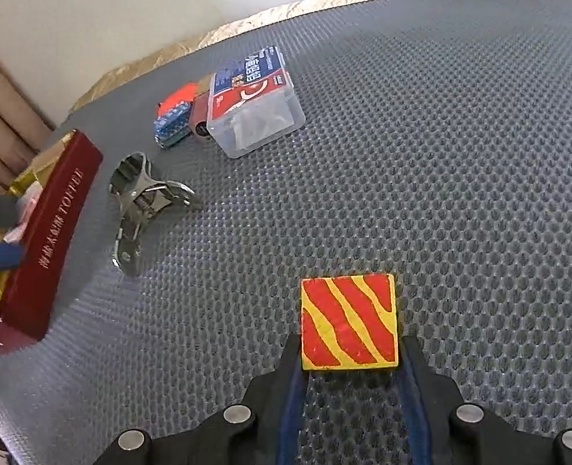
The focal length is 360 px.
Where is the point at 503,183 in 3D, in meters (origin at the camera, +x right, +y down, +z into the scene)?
(0.105, -0.026, 0.151)

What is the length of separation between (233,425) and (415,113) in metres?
0.199

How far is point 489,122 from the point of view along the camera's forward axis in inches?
7.03

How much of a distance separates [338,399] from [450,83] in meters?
0.204

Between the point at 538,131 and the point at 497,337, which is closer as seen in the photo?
the point at 497,337

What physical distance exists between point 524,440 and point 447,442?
0.020 metres

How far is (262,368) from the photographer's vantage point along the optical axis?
156 millimetres

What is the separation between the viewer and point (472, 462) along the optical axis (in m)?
0.060

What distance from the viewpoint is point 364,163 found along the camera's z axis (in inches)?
7.76

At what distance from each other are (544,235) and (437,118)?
0.099m

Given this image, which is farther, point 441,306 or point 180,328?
point 180,328

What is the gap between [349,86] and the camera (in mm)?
249

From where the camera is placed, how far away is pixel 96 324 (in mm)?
230

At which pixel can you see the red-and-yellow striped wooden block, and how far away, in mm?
(349,322), 113 mm

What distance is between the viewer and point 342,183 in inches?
7.82

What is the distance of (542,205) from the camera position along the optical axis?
13.7 centimetres

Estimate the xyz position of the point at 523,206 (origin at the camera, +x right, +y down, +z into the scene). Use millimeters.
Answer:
(111, -14, 142)

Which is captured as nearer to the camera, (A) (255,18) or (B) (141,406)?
(B) (141,406)
